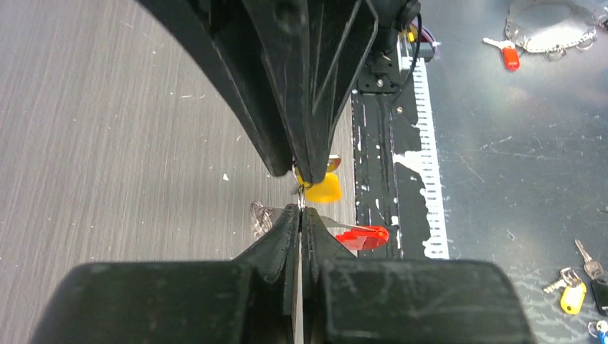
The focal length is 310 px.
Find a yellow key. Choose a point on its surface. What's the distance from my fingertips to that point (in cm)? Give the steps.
Where the fingertips would meet: at (298, 211), depth ≈ 14.9 cm
Yellow key: at (573, 297), depth ≈ 41.3 cm
Ahead = object depth - fingertip depth = 41.3 - 14.9 = 26.4 cm
Right of the fingertips ≈ 36.6 cm
Down from the fingertips ≈ 14.8 cm
Total distance = √(ahead² + right² + down²) = √(26.4² + 36.6² + 14.8²) = 47.5 cm
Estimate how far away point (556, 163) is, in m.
0.474
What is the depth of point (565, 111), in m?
0.501
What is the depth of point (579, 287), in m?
0.418
